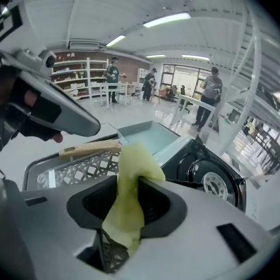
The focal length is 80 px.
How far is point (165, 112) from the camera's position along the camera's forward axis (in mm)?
2804

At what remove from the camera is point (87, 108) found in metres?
2.264

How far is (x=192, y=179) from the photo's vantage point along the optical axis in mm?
129

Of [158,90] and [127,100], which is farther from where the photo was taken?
[158,90]

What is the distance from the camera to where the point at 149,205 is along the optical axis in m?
0.085

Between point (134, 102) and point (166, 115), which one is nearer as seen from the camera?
point (166, 115)

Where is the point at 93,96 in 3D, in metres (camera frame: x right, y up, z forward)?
(-2.292, 2.189, 3.372)

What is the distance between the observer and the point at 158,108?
3071 millimetres

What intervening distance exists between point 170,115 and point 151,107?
84.7cm

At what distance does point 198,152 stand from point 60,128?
259 millimetres

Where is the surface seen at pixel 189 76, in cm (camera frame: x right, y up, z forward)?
(286.4, 338.0, 352.2)

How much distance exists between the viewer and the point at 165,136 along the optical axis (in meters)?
0.351

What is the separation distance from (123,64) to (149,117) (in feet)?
12.918

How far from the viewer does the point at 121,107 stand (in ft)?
8.544

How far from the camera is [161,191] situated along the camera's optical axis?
2.71 inches

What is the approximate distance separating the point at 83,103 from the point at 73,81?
1.454 metres

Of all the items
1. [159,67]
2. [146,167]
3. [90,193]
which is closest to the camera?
[90,193]
